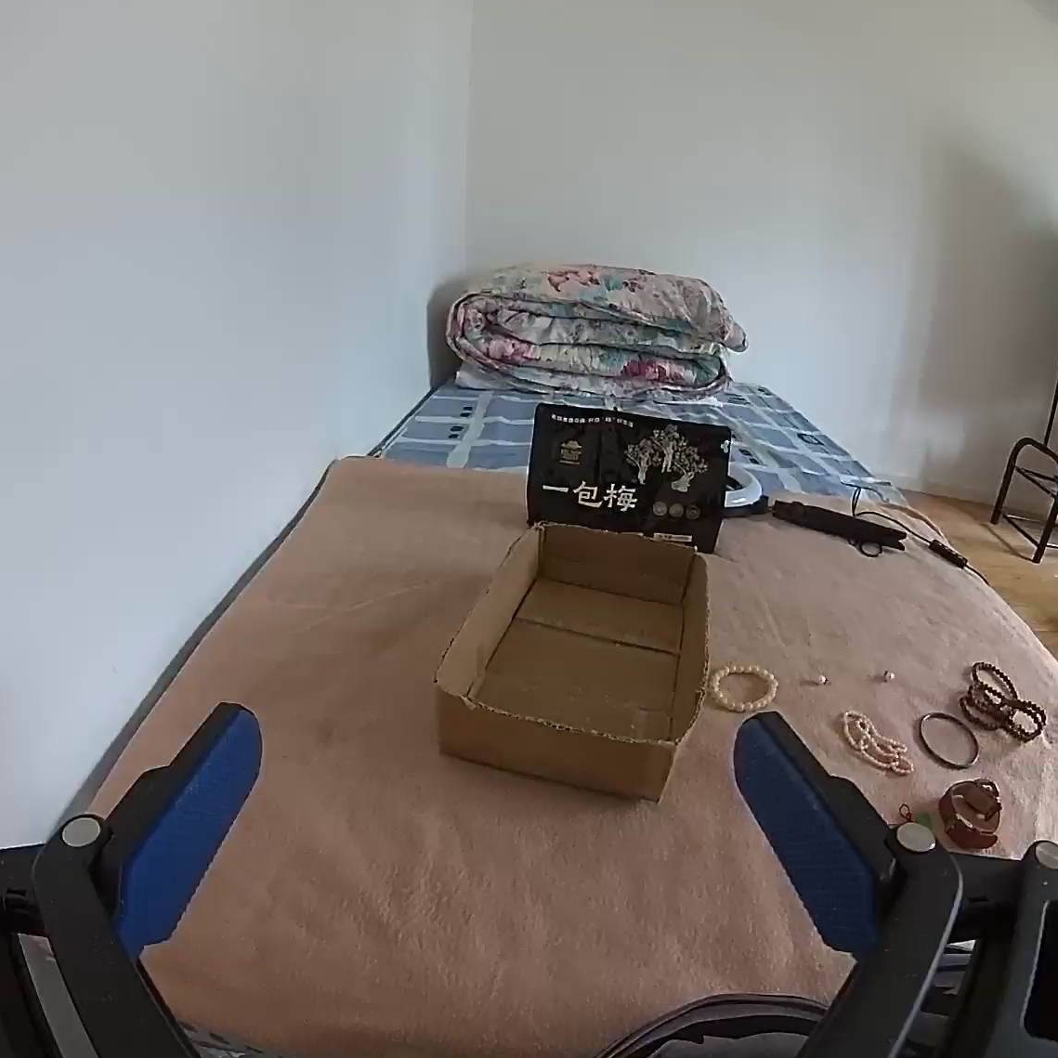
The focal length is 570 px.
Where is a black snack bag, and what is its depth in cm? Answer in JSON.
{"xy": [620, 472], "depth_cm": 65.3}
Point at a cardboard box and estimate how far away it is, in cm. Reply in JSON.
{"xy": [574, 673], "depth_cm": 45.6}
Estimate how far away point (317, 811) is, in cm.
33.4
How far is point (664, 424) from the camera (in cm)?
63.0
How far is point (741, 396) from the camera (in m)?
1.548
